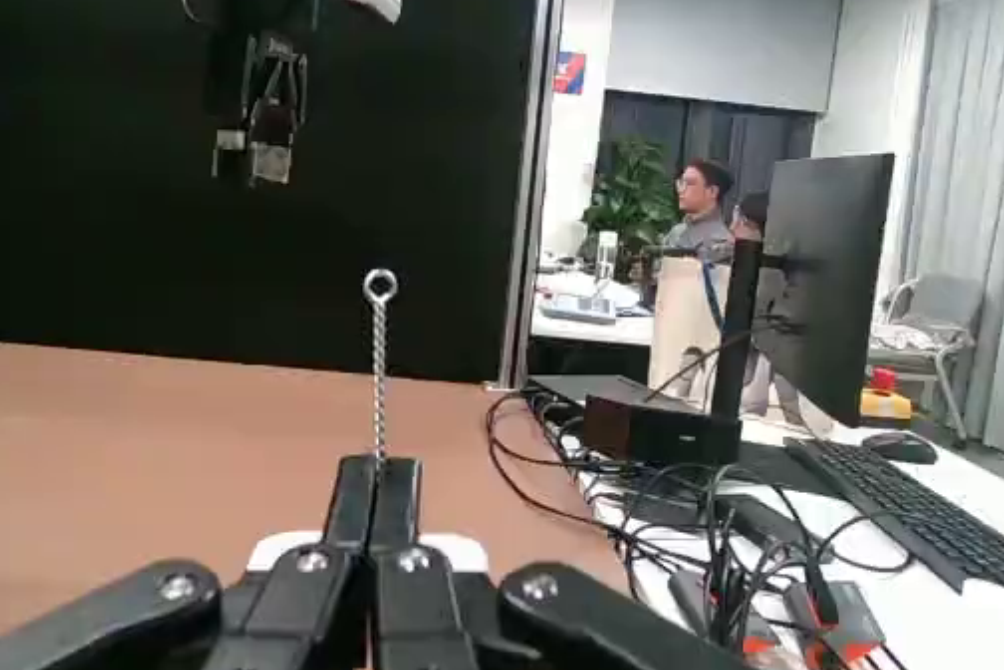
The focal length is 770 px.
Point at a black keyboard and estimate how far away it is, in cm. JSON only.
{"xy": [949, 541], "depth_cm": 87.3}
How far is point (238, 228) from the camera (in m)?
1.348
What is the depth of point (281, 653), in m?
0.082
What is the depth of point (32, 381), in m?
1.152
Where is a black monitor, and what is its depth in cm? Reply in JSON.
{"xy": [829, 202], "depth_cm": 102.3}
